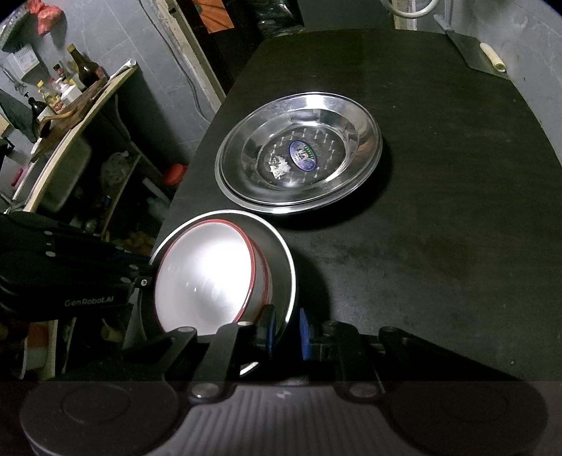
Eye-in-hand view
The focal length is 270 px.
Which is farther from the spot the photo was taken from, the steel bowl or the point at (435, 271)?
The point at (435, 271)
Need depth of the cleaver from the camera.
31.2 cm
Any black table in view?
Yes
